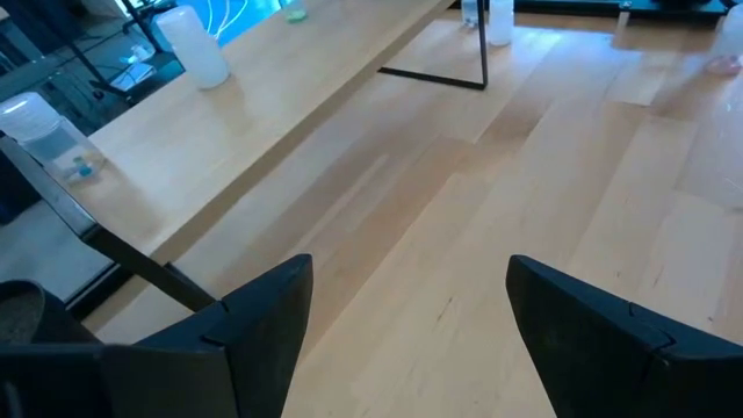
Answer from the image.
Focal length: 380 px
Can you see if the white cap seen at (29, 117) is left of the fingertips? Yes
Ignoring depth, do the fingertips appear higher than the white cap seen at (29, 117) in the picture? No
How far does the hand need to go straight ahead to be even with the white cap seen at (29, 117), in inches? 6.4
